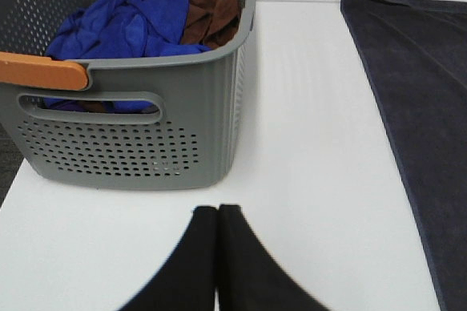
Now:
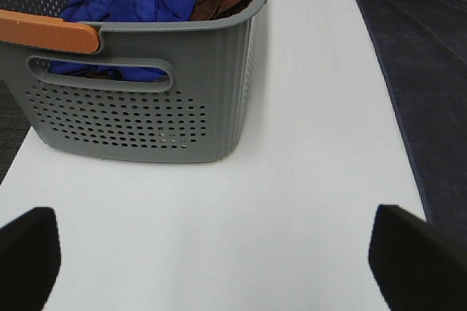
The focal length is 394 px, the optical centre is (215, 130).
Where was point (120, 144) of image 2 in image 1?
[113, 174]
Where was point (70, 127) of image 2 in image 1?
[63, 158]
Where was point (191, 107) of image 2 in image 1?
[182, 135]
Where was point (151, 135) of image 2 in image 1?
[144, 164]
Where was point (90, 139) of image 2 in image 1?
[84, 170]
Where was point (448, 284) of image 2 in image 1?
on the gripper
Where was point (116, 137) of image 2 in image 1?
[109, 167]
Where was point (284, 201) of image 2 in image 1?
[279, 224]
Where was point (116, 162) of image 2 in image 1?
[110, 190]
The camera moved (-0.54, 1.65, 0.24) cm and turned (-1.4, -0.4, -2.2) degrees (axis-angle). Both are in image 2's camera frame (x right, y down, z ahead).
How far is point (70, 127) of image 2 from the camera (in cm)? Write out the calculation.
Match in image 1: (63, 158)
Lens distortion: small
Corrected for the turn = (63, 158) rotated by (1.4, 0.4, 2.2) degrees = (66, 143)
Parallax in y = 143 - 127 = 16 px
Pixels from centre = 143 - 130 = 13 px
Depth = (focal length × move down - pixels from centre × move ahead) / parallax = (394 × 1.65 - 13 × 0.24) / 16 = (650.1 - 3.12) / 16 = 646.98 / 16 = 40.4 cm
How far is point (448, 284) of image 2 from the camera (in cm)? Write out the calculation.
Match in image 1: it moves with the camera, so can't triangulate
Depth by eye ≈ 8.7 cm
